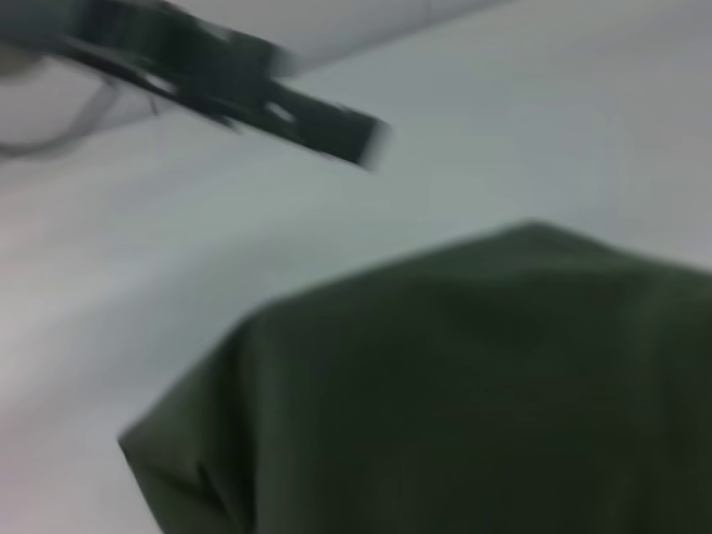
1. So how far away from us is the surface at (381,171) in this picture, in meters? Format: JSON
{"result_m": 0.548}
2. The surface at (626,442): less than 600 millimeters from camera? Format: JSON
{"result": true}
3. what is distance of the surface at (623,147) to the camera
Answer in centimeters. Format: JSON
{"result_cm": 51.1}
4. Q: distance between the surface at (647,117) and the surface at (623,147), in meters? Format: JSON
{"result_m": 0.058}
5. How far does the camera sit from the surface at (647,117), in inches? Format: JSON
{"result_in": 21.7}
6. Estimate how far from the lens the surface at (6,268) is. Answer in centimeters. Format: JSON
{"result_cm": 50.9}
